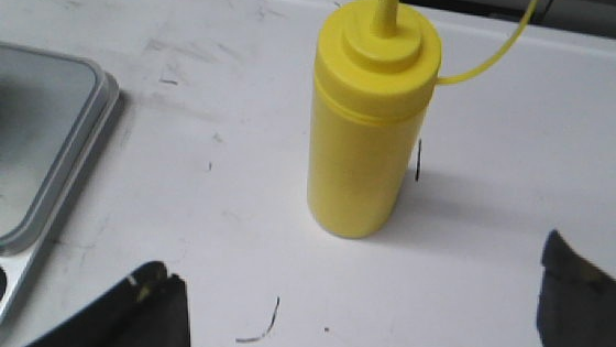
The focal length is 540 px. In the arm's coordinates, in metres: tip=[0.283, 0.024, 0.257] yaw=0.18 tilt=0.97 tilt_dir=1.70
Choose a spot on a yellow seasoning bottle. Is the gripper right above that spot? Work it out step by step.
Yellow seasoning bottle: at (370, 122)
Where the gripper would land: below the picture
Gap right in the picture: about 0.012 m
Gap up in the picture: about 0.117 m
Picture right, in the arm's axes = (cos(yaw), sin(yaw)) = (cos(0.18), sin(0.18)) = (0.984, 0.179)
Picture up, in the arm's axes = (-sin(yaw), cos(yaw)) = (-0.179, 0.984)
Move = gap right * picture right + gap up * picture up = 0.012 * (0.984, 0.179) + 0.117 * (-0.179, 0.984) = (-0.009, 0.117) m
Target = tip + move = (0.283, 0.024) + (-0.009, 0.117) = (0.274, 0.141) m
Distance to move = sqrt((-0.009)^2 + 0.117^2) = 0.117 m
Lined up (within 0.02 m)? 0.117 >= 0.02, so no
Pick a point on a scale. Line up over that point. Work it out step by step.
Scale: at (45, 160)
Where the gripper would land: below the picture
Gap right in the picture: about -0.188 m
Gap up in the picture: about 0.157 m
Picture right, in the arm's axes = (cos(yaw), sin(yaw)) = (cos(0.18), sin(0.18)) = (0.984, 0.179)
Picture up, in the arm's axes = (-sin(yaw), cos(yaw)) = (-0.179, 0.984)
Move = gap right * picture right + gap up * picture up = -0.188 * (0.984, 0.179) + 0.157 * (-0.179, 0.984) = (-0.213, 0.121) m
Target = tip + move = (0.283, 0.024) + (-0.213, 0.121) = (0.070, 0.145) m
Distance to move = sqrt((-0.213)^2 + 0.121^2) = 0.245 m
Lined up to begin with (within 0.02 m)? 0.245 >= 0.02, so no
